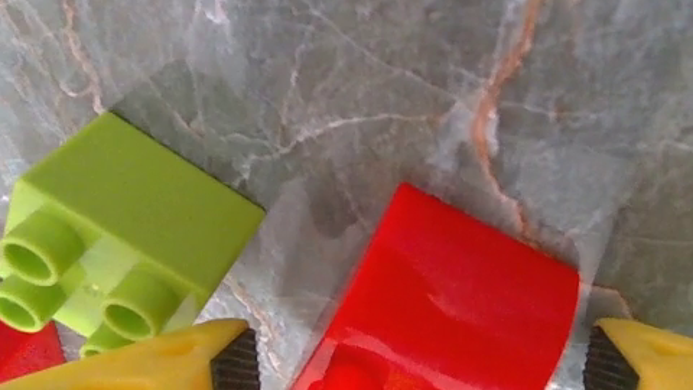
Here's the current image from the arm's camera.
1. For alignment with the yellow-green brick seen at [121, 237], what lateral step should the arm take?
Left by 43 millimetres.
